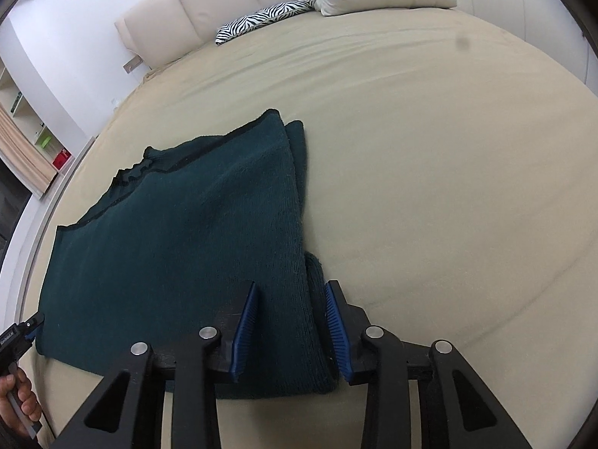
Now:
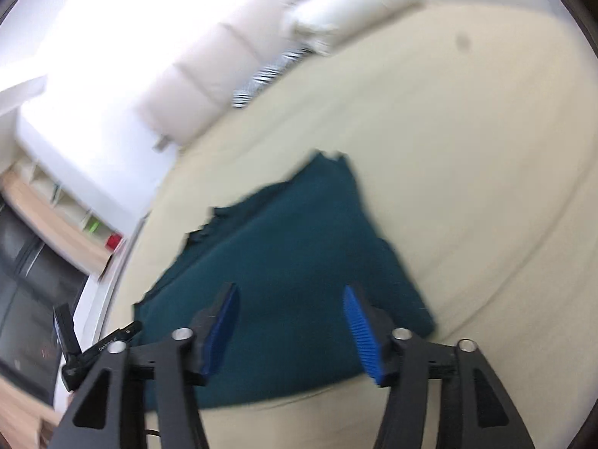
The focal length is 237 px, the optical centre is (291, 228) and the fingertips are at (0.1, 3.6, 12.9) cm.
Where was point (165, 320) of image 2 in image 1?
[80, 266]
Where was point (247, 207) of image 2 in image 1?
[178, 157]
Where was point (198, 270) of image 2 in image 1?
[116, 217]
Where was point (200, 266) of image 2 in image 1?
[118, 212]
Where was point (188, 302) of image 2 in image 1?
[102, 252]
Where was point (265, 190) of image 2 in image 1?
[201, 141]
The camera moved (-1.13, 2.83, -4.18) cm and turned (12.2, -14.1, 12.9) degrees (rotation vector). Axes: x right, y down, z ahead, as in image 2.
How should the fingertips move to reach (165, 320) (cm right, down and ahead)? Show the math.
Match in image 1: (80, 266)
Lens distortion: too large to triangulate
Depth ≈ 29.3 cm
Right of the camera ≈ -18.6 cm
Down from the camera ≈ 13.5 cm
From the fingertips = (right, down, depth) − fingertips = (-18.6, 13.5, 29.3) − (0.1, 3.6, 12.9) = (-18.7, 9.9, 16.4) cm
Between the fingers? no
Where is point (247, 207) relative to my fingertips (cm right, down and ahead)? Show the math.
Match in image 1: (178, 157)
Lens distortion: too large to triangulate
Depth ≈ 32.8 cm
Right of the camera = (x − centre x) × depth ÷ focal length = (247 − 291) × 32.8 ÷ 237 = -6.1 cm
Down from the camera = (y − centre y) × depth ÷ focal length = (207 − 228) × 32.8 ÷ 237 = -2.9 cm
From the fingertips = (right, down, depth) − fingertips = (-6.1, -2.9, 32.8) − (0.1, 3.6, 12.9) = (-6.2, -6.5, 19.9) cm
Between the fingers? no
